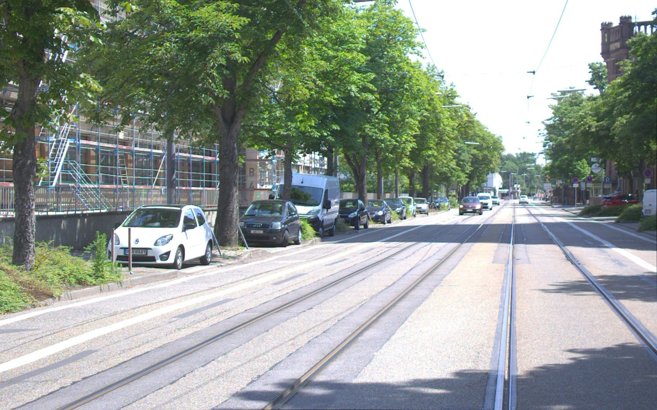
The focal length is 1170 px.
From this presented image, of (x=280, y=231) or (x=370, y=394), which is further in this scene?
(x=280, y=231)

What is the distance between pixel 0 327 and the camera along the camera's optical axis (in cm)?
1457

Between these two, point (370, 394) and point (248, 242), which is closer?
point (370, 394)

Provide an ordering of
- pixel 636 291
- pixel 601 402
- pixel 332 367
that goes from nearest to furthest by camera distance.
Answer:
pixel 601 402
pixel 332 367
pixel 636 291

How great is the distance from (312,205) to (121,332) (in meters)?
31.3

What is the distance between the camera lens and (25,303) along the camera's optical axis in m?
17.1

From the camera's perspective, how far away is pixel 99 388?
9348 millimetres

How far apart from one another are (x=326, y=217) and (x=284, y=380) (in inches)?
1365

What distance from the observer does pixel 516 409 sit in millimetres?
8593

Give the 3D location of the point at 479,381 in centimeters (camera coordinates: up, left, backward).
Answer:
(-147, -125, -958)

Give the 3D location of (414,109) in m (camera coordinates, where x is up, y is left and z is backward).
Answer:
(5.62, -5.48, -72.82)

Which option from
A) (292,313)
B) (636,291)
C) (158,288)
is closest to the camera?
(292,313)

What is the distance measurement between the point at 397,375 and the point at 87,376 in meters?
2.65

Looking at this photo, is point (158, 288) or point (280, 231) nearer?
point (158, 288)

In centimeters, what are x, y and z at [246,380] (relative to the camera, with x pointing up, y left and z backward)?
(-149, 67, -979)

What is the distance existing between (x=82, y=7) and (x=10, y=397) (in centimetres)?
1148

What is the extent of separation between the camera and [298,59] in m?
37.0

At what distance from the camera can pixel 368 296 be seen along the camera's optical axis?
1782cm

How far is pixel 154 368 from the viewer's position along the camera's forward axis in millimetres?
10565

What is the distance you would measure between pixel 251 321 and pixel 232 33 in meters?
15.4

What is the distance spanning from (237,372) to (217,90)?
62.3ft

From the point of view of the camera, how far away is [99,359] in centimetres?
1126

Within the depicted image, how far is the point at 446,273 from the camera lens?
76.1 feet
